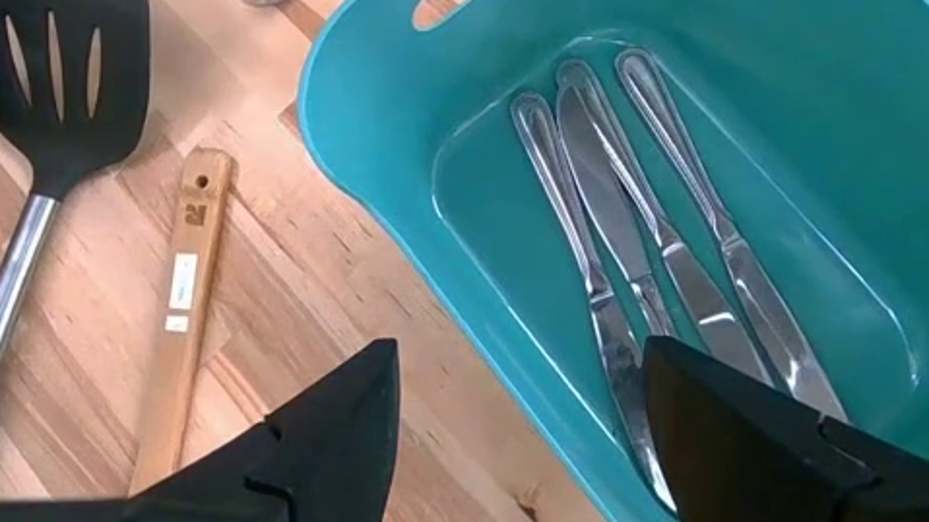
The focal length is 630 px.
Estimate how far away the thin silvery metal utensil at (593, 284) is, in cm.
30.8
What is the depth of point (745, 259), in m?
0.30
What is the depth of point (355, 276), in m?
0.33
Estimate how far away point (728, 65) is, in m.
0.30
